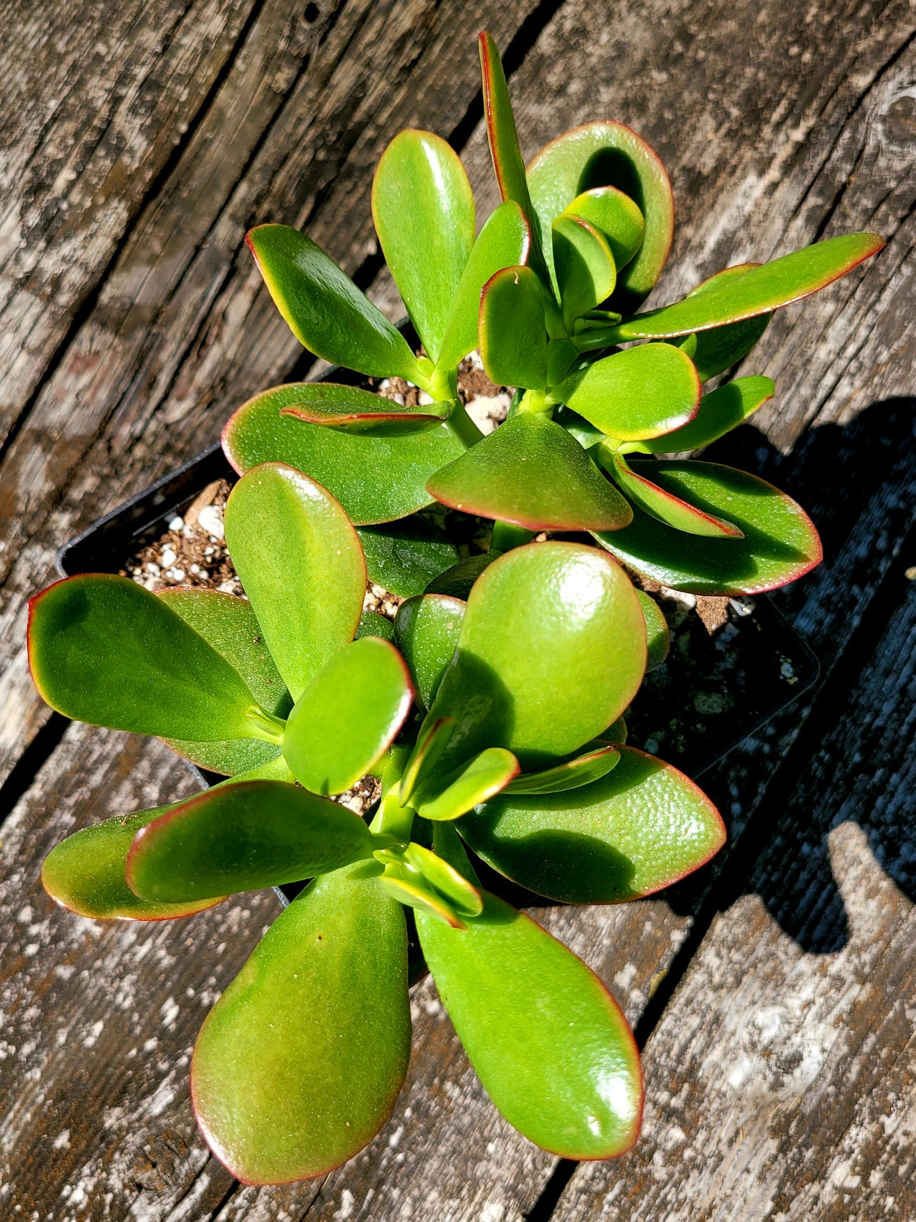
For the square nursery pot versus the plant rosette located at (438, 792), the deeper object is the square nursery pot.
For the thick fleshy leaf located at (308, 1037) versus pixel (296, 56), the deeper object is pixel (296, 56).
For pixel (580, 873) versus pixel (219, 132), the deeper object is pixel (219, 132).
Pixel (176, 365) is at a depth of 10 inches.
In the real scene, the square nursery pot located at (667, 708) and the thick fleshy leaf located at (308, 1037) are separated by 4 inches, point to point.
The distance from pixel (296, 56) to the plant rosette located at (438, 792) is 8 inches.
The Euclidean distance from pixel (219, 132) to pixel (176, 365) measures 2 inches.
